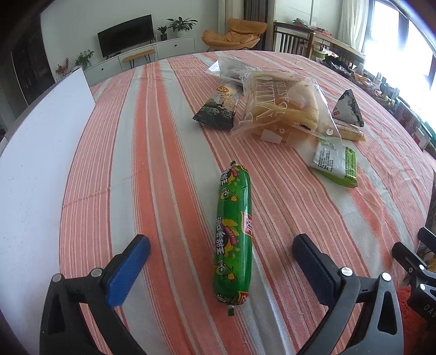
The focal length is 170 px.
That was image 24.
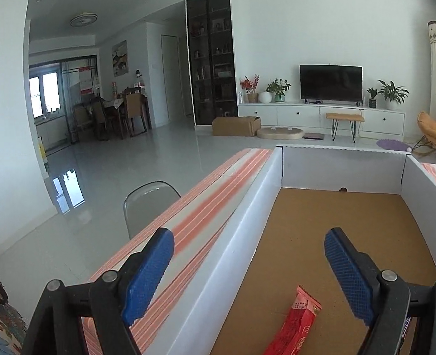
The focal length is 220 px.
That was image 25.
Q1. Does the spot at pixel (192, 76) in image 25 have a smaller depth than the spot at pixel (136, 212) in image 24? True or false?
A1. false

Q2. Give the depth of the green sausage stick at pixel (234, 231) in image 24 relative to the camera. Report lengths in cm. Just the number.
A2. 9.2

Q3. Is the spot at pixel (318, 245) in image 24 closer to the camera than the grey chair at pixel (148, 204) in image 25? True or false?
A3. true

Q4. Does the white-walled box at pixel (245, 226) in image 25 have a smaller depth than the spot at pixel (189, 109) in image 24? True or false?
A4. false

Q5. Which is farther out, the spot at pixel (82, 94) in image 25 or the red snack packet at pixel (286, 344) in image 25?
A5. spot at pixel (82, 94) in image 25

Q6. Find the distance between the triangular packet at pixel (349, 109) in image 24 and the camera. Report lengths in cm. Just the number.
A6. 16.7

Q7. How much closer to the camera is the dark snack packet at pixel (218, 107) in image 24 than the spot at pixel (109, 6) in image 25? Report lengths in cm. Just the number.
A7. 261.4

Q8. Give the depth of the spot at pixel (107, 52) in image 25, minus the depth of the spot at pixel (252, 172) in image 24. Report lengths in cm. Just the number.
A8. 397.2

